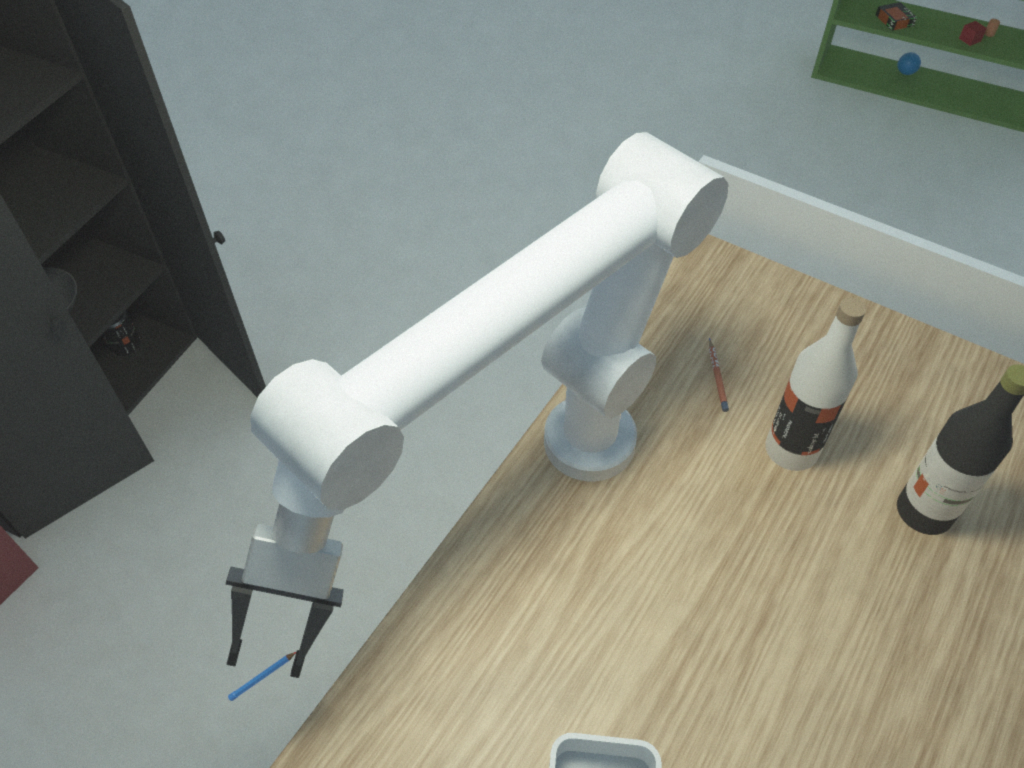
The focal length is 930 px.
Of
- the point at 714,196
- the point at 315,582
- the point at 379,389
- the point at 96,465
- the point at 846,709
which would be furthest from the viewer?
the point at 96,465

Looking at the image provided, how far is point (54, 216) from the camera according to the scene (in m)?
1.796

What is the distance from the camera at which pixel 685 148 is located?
2.697 metres

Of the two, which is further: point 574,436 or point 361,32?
point 361,32

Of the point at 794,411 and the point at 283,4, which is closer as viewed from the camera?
the point at 794,411

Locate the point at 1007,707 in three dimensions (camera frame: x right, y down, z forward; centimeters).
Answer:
(58.9, 38.5, 110.2)

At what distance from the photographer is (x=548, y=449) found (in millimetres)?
1296

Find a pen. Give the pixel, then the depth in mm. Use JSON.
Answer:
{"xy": [718, 377], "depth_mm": 1390}

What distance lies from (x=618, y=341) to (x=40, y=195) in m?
1.321

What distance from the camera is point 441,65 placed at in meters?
2.949

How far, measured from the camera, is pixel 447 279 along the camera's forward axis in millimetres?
2384

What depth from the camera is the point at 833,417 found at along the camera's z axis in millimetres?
1207

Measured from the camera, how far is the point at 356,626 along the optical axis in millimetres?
1820

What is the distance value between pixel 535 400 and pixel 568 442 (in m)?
0.861

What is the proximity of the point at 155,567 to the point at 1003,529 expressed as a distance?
1547 mm

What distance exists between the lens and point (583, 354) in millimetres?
1138

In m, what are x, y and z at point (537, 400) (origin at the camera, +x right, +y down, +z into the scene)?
(0.059, 0.038, 2.150)

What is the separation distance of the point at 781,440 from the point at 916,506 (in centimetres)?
19.0
